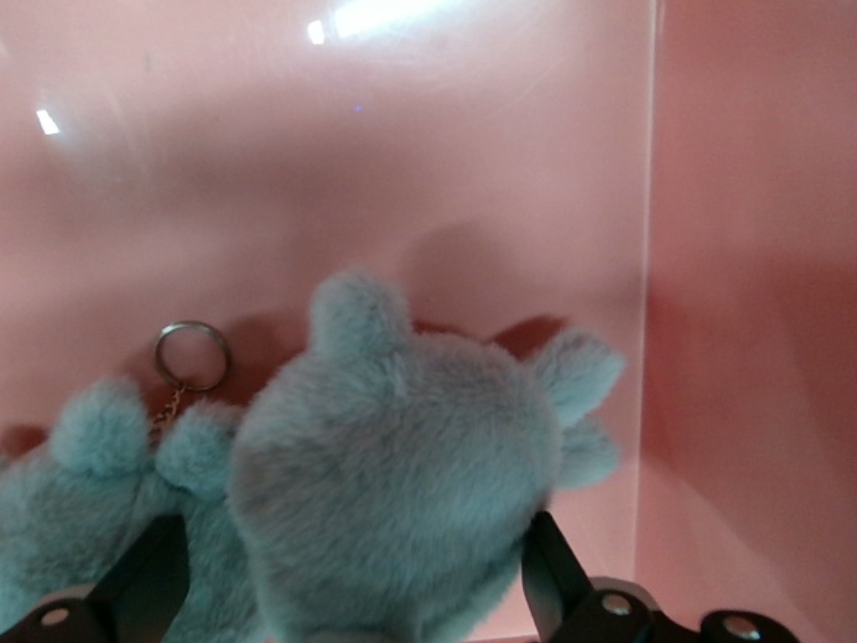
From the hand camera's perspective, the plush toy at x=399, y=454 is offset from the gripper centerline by 0.033m up.
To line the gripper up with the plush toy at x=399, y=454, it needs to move 0.012m right.
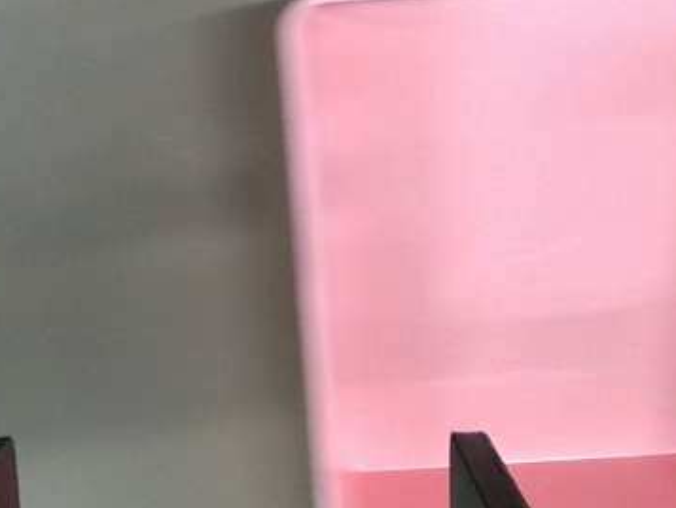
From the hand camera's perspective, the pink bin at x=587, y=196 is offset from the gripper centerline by 0.023m up.
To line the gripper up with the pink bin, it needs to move 0.179m right.
